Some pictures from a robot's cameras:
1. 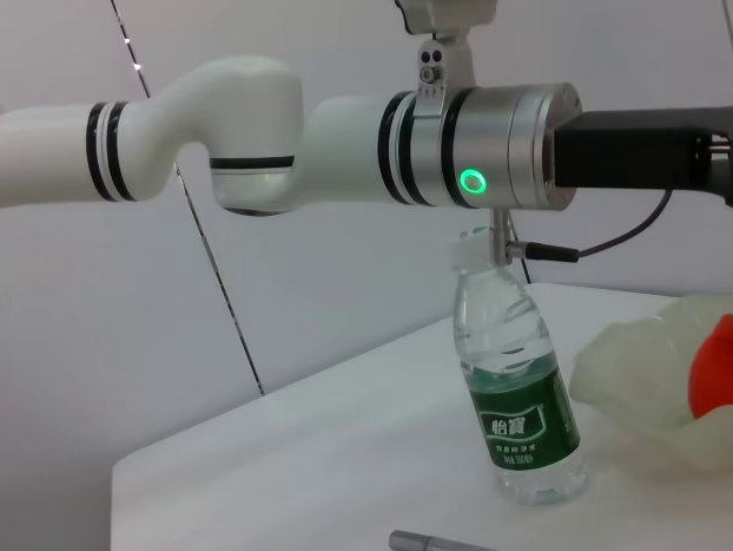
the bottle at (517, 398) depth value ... 17 inches
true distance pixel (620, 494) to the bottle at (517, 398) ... 3 inches
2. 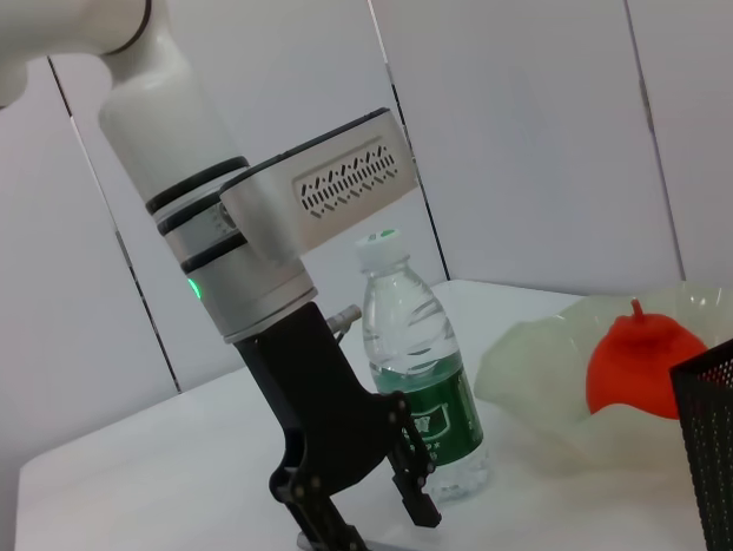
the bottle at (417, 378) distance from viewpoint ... 17 inches
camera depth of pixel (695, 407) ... 12 inches
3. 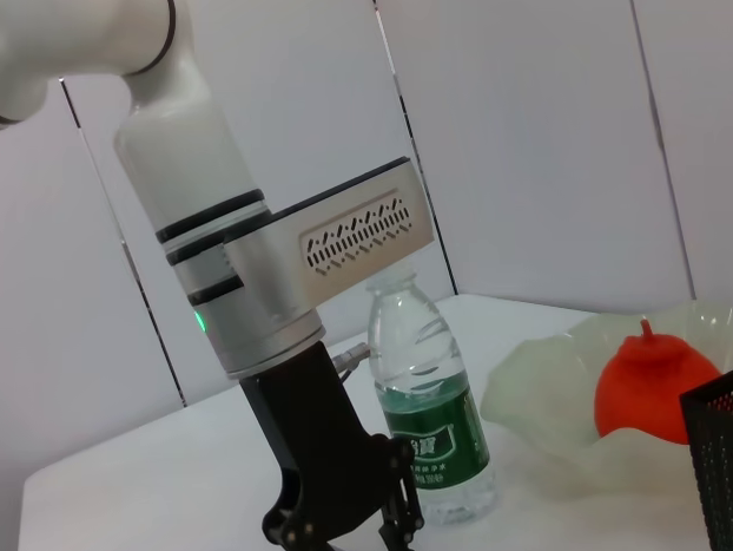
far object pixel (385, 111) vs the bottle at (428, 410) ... pixel (385, 111)
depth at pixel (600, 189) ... 28 inches
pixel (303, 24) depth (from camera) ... 36 inches
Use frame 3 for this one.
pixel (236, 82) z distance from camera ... 35 inches
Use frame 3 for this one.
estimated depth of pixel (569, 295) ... 32 inches
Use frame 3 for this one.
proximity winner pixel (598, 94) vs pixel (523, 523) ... pixel (523, 523)
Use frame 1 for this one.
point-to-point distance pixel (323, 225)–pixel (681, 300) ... 19 inches
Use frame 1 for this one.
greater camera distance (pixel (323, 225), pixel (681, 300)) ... pixel (323, 225)
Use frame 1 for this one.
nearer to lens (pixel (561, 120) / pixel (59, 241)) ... pixel (561, 120)
